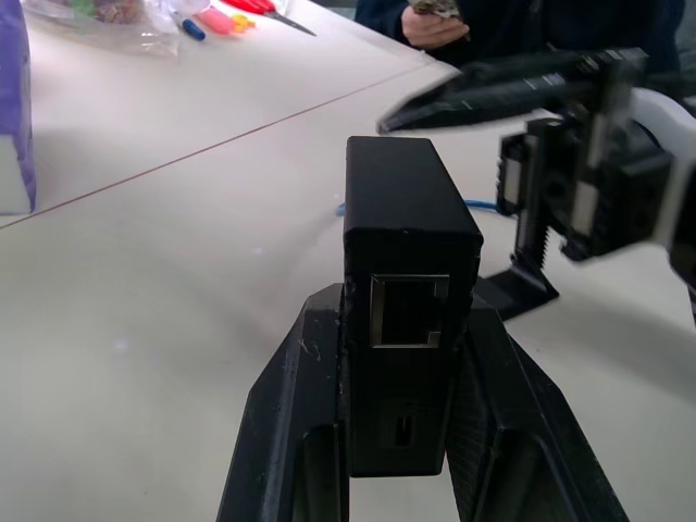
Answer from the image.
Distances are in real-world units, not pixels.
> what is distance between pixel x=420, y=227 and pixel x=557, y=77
Between pixel x=420, y=227 and pixel x=557, y=77, the distance is 0.095 m.
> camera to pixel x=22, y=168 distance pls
The depth at pixel x=22, y=168 is 0.186 m.
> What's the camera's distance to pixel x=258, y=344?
The distance from the camera to pixel x=258, y=344 is 0.189 m.
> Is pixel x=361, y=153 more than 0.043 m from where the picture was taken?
Yes.
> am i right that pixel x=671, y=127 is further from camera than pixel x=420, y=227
Yes.
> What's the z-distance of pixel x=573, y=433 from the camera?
The depth of pixel x=573, y=433 is 0.060 m.
